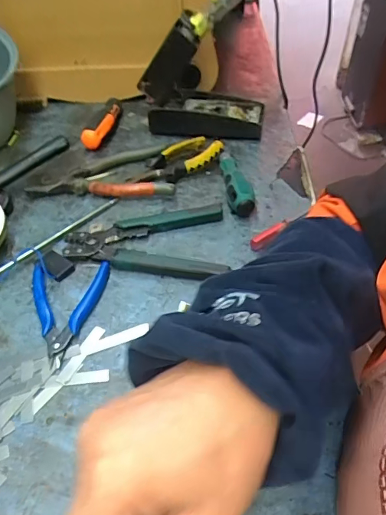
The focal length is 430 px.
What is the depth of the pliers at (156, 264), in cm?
47.3
